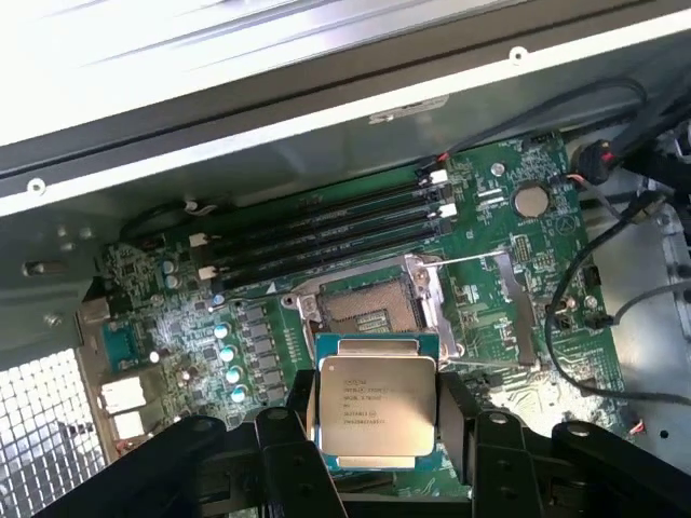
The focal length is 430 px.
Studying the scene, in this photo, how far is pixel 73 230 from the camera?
209 millimetres

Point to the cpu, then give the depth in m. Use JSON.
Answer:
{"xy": [376, 405], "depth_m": 0.136}

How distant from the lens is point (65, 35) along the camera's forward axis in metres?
0.296

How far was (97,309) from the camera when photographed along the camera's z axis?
249 millimetres

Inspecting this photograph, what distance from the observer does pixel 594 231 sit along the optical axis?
0.922 ft

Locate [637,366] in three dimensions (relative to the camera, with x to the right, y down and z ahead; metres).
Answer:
(0.196, 0.069, 0.281)

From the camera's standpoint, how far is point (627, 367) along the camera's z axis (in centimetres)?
28.1

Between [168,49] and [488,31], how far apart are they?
0.846 feet

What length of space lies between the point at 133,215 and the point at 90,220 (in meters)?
0.021

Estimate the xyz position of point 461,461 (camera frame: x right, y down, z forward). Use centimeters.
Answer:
(3.0, 5.2, 11.0)

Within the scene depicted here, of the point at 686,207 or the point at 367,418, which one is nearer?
the point at 367,418

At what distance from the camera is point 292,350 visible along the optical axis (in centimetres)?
27.2

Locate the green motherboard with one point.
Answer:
[507,269]

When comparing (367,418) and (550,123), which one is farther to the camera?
(550,123)

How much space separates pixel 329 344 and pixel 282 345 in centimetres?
13.1

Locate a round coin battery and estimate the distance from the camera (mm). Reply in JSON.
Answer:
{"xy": [528, 201], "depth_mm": 262}

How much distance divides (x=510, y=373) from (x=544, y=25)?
0.212 meters

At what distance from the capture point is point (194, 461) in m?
0.090

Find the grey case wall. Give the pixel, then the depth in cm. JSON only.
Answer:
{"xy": [269, 139], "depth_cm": 11.7}

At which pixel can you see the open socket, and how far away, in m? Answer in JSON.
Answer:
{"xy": [374, 305], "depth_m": 0.264}

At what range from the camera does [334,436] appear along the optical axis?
13.6cm

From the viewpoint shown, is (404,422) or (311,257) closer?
(404,422)
